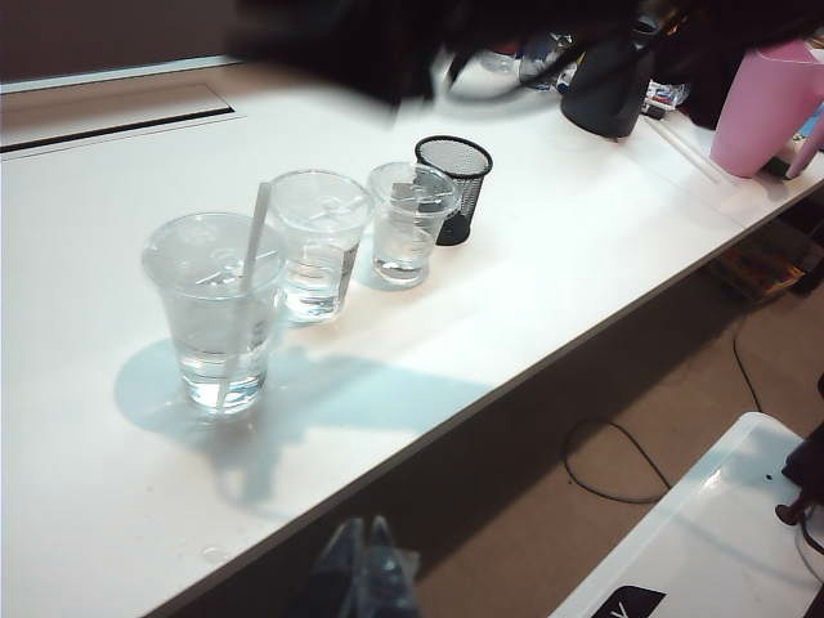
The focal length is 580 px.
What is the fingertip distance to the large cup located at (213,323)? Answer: 35.4 centimeters
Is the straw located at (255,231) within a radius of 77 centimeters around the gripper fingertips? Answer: yes
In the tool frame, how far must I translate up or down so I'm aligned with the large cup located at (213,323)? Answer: 13.2 centimeters down
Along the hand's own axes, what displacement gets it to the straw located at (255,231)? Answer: 11.9 centimeters left / 8.0 centimeters down / 34.3 centimeters forward
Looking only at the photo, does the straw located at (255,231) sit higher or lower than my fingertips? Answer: higher
